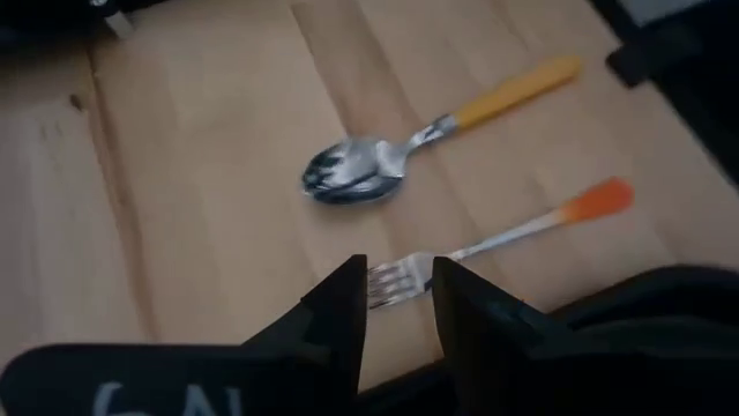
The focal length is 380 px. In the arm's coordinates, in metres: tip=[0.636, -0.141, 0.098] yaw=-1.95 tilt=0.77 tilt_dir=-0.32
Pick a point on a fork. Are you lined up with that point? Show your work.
Fork: at (398, 281)
Where the gripper would land if lowered straight down: (401, 320)
Gap right in the image ≈ -0.001 m
Gap up in the image ≈ 0.020 m
Image right, in the arm's axes = (cos(yaw), sin(yaw)) = (cos(-1.95), sin(-1.95)) = (-0.370, -0.929)
Image up, in the arm's axes = (-sin(yaw), cos(yaw)) = (0.929, -0.370)
Move = gap right × image right + gap up × image up = -0.001 × (-0.370, -0.929) + 0.020 × (0.929, -0.370) = (0.019, -0.006) m
Goal = tip + move = (0.636, -0.141) + (0.019, -0.006) = (0.655, -0.147) m
Distance to move = √(0.019² + (-0.006)²) = 0.01992 m
Lined up (within 0.02 m)? 0.01992 < 0.02, so yes
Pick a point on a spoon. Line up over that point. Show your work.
Spoon: at (355, 172)
Where the gripper would land if lowered straight down: (401, 320)
Gap right in the image ≈ -0.022 m
Gap up in the image ≈ 0.072 m
Image right, in the arm's axes = (cos(yaw), sin(yaw)) = (cos(-1.95), sin(-1.95)) = (-0.370, -0.929)
Image up, in the arm's axes = (-sin(yaw), cos(yaw)) = (0.929, -0.370)
Move = gap right × image right + gap up × image up = -0.022 × (-0.370, -0.929) + 0.072 × (0.929, -0.370) = (0.075, -0.006) m
Goal = tip + move = (0.636, -0.141) + (0.075, -0.006) = (0.711, -0.147) m
Distance to move = √(0.075² + (-0.006)²) = 0.075 m
Lined up to begin with (within 0.02 m)? 0.075 ≥ 0.02, so no
